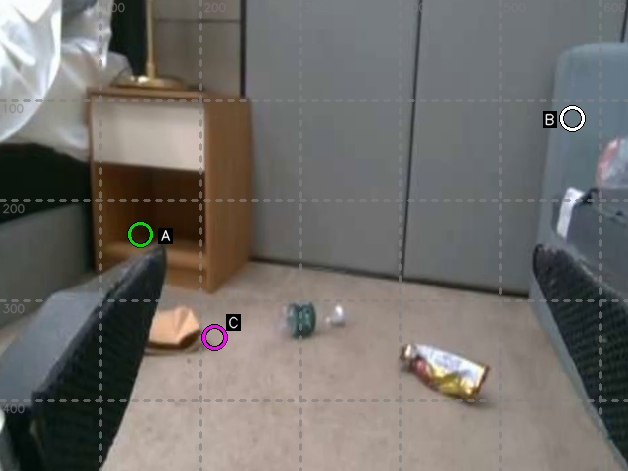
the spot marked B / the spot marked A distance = 1.39 m.
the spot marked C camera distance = 1.07 m.
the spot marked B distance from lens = 1.15 m.
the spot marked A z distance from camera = 1.56 m.
